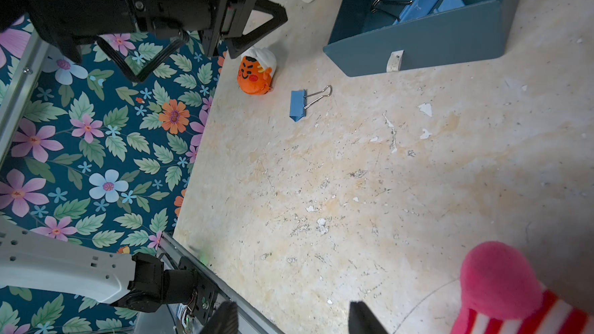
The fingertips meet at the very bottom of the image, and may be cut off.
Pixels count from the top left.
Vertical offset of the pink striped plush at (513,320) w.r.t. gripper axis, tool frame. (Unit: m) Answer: 0.035 meters down.
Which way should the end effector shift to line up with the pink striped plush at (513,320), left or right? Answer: Right.
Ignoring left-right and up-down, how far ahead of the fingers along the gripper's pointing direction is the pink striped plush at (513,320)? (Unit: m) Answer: 0.021 meters.
